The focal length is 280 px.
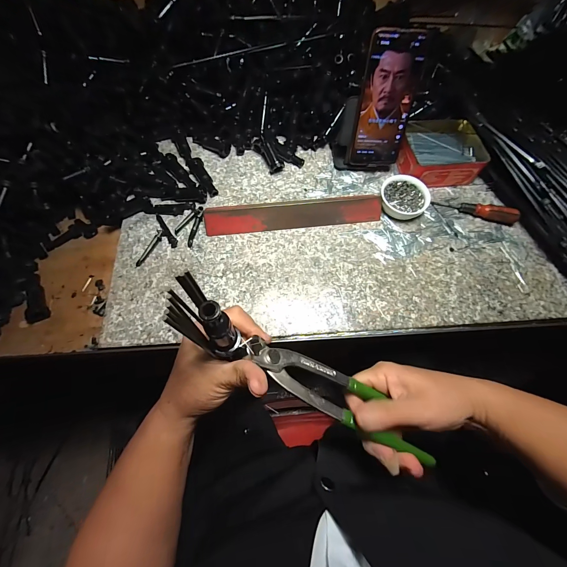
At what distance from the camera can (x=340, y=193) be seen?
17.64 inches

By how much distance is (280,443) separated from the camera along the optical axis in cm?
52.0

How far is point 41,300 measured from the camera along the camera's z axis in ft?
1.260

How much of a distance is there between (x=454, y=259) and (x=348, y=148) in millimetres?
236

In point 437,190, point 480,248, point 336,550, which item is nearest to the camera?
point 336,550

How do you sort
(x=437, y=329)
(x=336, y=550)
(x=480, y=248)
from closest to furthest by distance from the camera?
(x=336, y=550) < (x=437, y=329) < (x=480, y=248)

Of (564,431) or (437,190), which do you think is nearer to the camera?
(564,431)

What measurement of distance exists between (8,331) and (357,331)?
447 millimetres

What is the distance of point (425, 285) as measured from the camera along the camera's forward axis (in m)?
0.392

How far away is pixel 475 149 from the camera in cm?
45.5

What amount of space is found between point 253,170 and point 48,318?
36.0cm

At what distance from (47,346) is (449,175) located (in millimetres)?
625

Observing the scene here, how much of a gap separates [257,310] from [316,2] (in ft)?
1.779

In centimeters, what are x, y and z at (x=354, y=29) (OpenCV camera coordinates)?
(12.8, -45.5, 48.5)

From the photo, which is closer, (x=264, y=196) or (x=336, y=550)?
(x=336, y=550)

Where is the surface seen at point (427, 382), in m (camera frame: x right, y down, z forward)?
(0.128, 0.088, 0.255)

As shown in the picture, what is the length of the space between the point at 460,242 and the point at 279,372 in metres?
0.353

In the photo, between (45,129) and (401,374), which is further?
(45,129)

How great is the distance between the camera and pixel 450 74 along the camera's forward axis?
0.471 metres

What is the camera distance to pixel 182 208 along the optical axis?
0.418 meters

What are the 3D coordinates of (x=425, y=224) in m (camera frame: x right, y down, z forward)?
(0.219, -0.091, 0.431)

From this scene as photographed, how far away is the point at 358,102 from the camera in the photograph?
39.4 centimetres

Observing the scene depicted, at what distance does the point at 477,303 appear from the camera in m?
0.385
